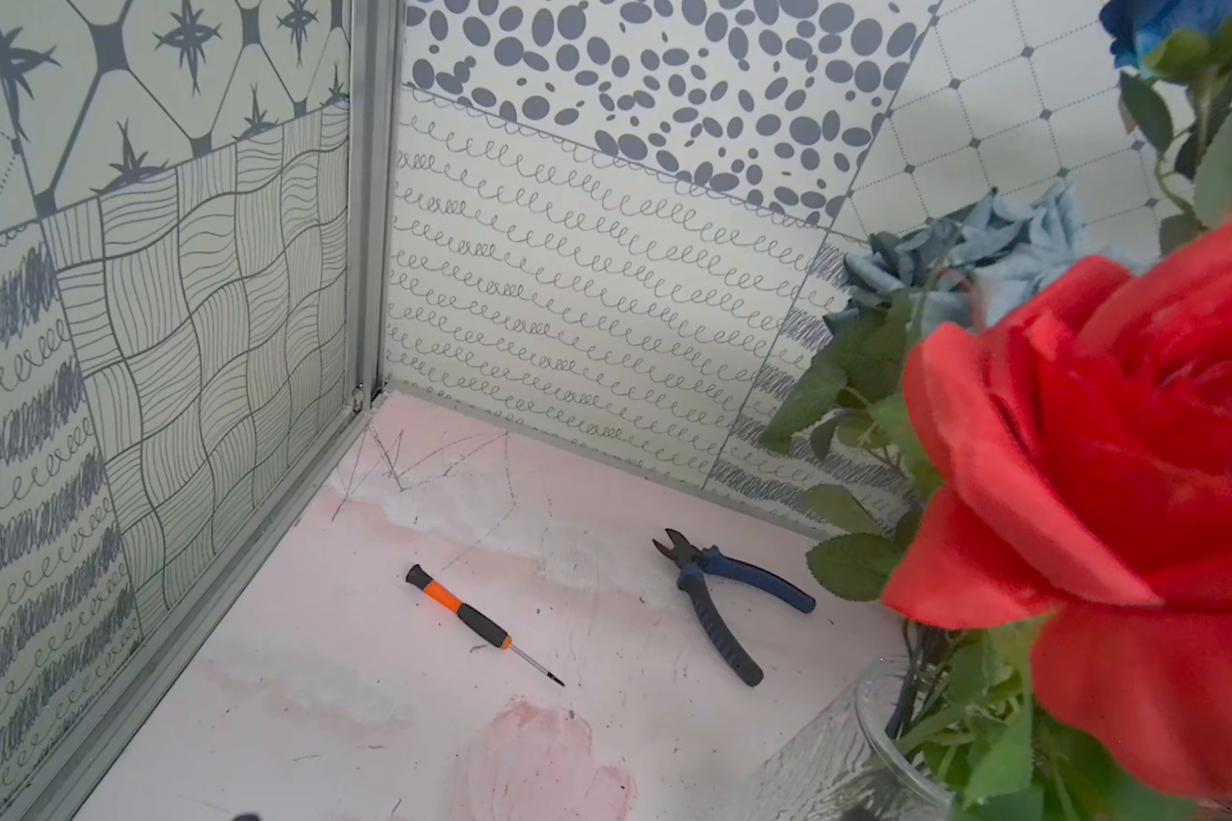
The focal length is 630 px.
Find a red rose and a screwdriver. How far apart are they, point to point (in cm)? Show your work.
Red rose: pixel (1194, 440), depth ~ 8.8 cm
Screwdriver: pixel (422, 581), depth ~ 49.2 cm
Difference across the image ~ 20.3 cm
Depth difference = 49.2 - 8.8 = 40.4 cm
Straight-line distance = sqrt(difference across the image**2 + depth difference**2) = sqrt(20.3**2 + 40.4**2) = 45.2 cm
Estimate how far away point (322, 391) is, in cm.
64.4
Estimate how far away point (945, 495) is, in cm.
11.9
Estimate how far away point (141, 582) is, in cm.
43.9
